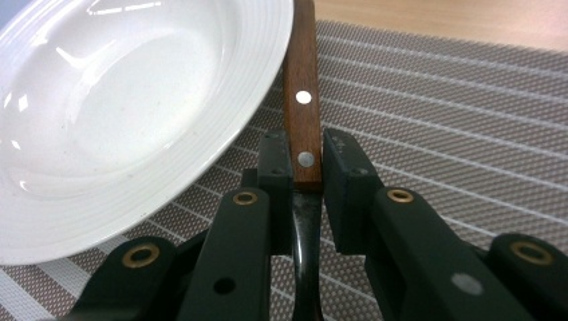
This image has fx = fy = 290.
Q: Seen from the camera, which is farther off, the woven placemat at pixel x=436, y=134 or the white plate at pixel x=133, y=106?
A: The white plate
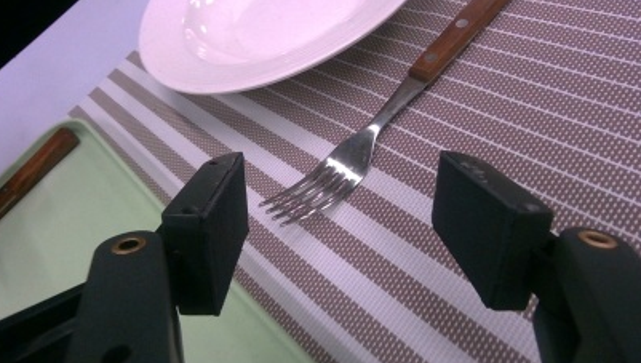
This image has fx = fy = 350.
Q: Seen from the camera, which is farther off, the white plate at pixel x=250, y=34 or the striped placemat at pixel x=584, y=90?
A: The white plate
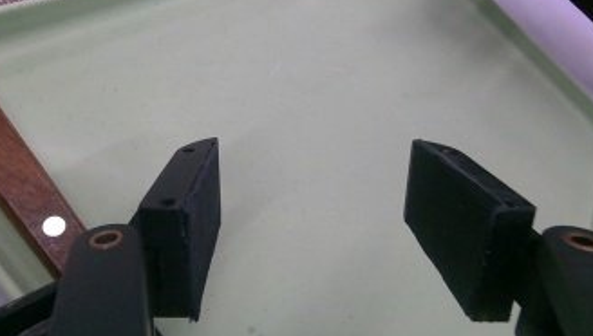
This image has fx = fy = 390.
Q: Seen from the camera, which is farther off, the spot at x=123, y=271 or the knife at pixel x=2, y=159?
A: The knife at pixel x=2, y=159
